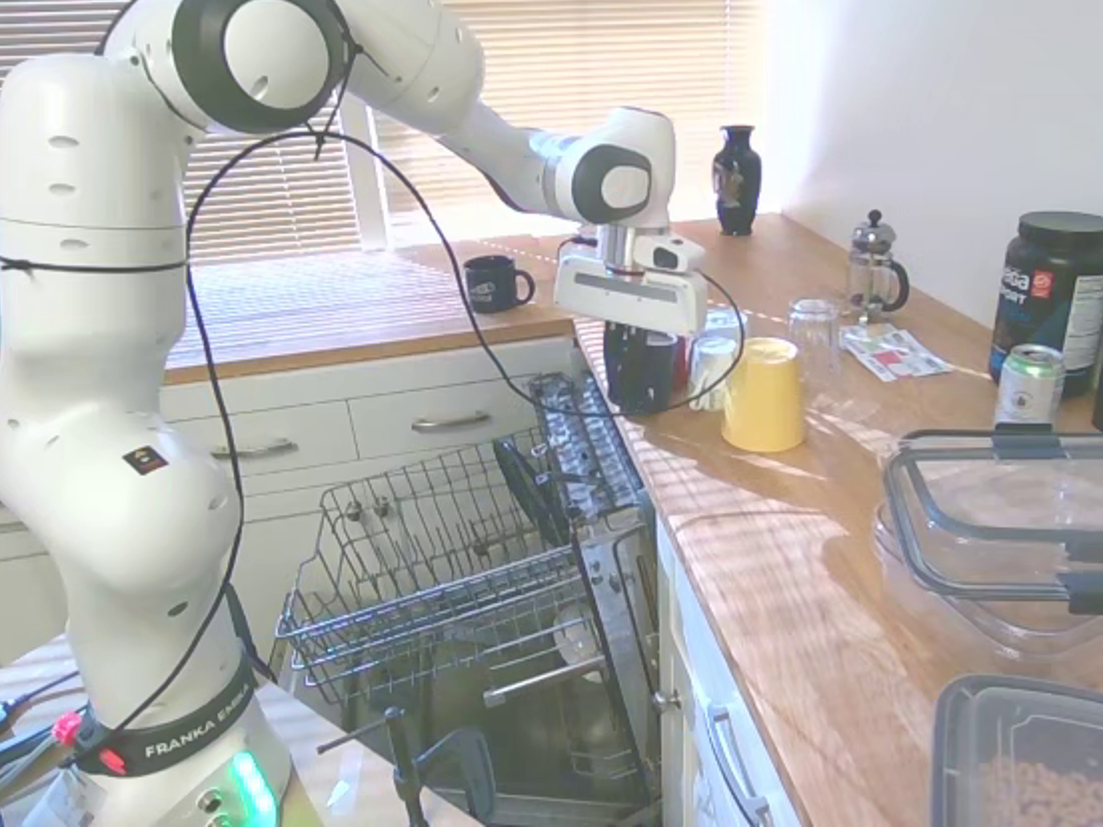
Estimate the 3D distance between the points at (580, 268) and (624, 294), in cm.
6.8
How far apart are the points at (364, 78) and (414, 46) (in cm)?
4.8
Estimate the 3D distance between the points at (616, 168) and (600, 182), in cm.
2.4
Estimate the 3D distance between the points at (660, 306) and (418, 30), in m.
0.428
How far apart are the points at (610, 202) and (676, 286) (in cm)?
14.0
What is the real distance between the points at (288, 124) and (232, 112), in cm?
3.5
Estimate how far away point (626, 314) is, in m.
0.958
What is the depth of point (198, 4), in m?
0.485
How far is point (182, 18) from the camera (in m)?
0.489
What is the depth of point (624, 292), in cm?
95.3
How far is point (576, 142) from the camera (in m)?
0.832
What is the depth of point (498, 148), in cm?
86.5
